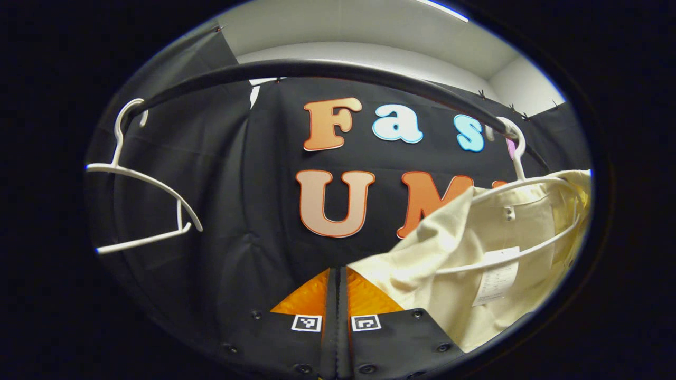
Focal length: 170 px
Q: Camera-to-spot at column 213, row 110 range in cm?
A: 49.6 centimetres.
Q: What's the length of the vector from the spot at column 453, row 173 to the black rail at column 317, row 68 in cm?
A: 79.6 centimetres.
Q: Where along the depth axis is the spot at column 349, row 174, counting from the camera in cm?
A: 72.4 centimetres.
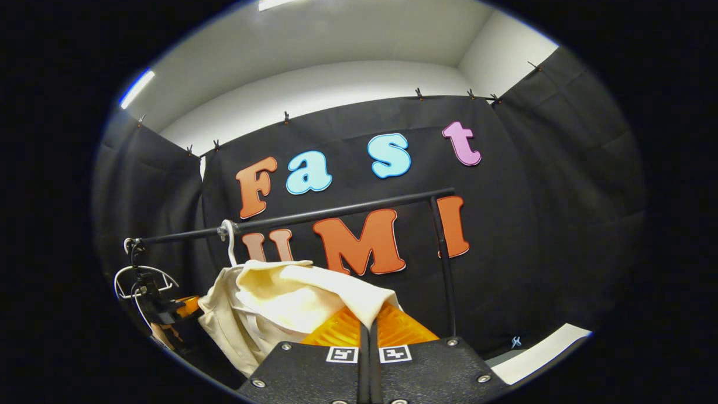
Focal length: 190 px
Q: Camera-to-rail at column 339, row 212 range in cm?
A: 33.9 centimetres.
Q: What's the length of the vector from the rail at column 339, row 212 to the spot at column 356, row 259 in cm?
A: 54.2 centimetres.
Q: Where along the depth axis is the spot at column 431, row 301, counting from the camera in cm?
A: 76.4 centimetres.
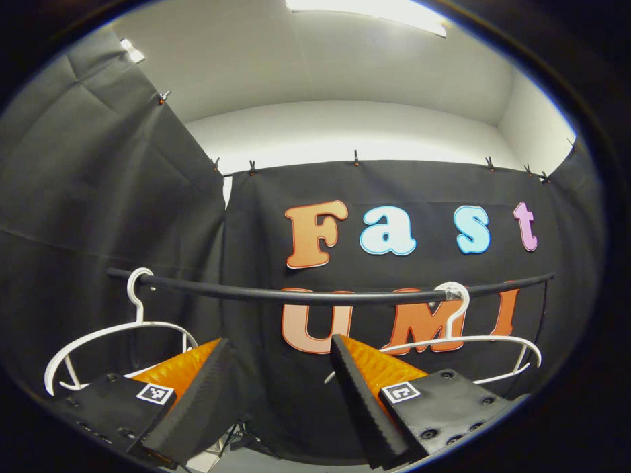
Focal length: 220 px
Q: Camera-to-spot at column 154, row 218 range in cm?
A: 56.4 centimetres.
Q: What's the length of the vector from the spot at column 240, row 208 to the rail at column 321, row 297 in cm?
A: 100.2 centimetres.
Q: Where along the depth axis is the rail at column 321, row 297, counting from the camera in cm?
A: 24.6 centimetres.
